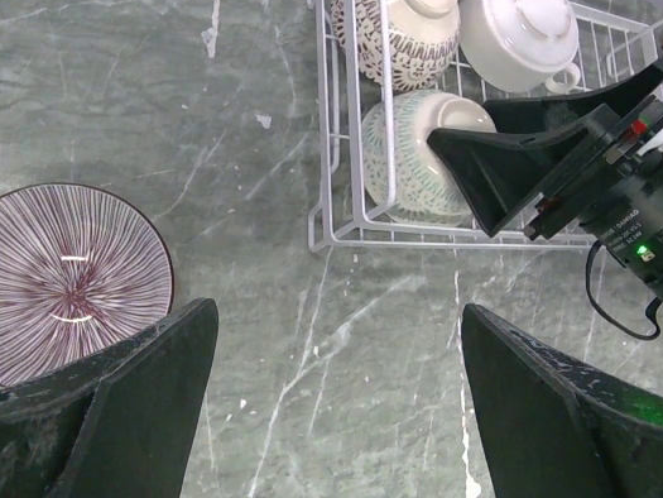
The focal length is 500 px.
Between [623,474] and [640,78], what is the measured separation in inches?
11.08

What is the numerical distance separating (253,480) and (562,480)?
30.8 cm

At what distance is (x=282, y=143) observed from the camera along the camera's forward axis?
0.410 meters

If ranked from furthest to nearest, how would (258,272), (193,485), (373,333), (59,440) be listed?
(373,333)
(258,272)
(193,485)
(59,440)

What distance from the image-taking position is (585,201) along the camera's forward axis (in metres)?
0.267

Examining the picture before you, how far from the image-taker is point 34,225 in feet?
0.943

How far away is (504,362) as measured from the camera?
0.371ft

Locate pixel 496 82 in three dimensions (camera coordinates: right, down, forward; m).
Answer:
(0.150, -0.150, 0.442)

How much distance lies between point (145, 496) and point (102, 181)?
292mm

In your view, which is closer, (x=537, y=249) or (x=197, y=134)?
(x=197, y=134)

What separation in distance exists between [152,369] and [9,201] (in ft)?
0.694

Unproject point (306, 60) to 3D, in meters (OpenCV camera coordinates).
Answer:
(-0.022, -0.166, 0.433)

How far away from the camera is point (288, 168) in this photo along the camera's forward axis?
407 millimetres

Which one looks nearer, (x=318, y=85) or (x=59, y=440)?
(x=59, y=440)

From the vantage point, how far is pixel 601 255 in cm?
52.6

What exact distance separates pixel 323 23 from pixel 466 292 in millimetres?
273

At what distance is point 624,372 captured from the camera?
19.92 inches

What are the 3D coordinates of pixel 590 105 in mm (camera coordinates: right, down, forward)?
(162, -90, 304)

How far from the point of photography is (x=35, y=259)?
296mm

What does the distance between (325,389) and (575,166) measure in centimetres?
24.1

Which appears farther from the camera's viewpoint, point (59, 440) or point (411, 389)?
point (411, 389)

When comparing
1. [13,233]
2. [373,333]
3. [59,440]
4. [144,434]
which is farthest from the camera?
[373,333]

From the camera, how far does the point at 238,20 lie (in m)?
0.416
